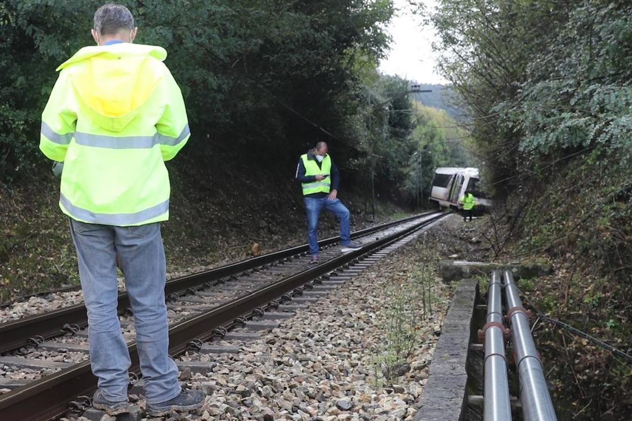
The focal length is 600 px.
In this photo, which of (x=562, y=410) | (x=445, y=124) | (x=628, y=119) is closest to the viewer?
(x=628, y=119)

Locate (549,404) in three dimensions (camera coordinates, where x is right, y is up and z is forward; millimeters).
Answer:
(1333, -1105, 3441)

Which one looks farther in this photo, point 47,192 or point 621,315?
point 47,192

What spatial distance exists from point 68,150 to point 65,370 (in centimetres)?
137

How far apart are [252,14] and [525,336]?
31.1 ft

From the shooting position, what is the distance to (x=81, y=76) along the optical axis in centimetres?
303

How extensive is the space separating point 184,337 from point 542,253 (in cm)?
656

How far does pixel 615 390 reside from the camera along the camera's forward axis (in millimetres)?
6277

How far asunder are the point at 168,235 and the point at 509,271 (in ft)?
21.7

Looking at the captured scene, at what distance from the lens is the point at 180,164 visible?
1530 cm

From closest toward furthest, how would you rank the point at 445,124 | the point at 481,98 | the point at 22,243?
the point at 22,243
the point at 481,98
the point at 445,124

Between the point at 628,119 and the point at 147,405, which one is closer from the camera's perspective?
the point at 147,405

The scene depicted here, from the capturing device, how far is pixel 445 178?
47.3m

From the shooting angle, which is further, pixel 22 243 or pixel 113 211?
pixel 22 243

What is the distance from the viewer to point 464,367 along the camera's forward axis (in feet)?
13.2

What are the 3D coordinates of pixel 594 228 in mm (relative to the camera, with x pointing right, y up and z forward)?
(3679, -244, 7965)

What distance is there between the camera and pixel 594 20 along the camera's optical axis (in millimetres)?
7430

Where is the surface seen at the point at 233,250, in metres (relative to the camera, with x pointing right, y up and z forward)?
(-1.85, -0.91, 13.57)

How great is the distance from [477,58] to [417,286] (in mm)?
12196

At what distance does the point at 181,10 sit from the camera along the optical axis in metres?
9.52

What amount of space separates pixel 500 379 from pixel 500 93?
44.6 ft

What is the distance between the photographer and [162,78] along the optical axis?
312 centimetres

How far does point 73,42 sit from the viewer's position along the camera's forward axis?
9070 mm
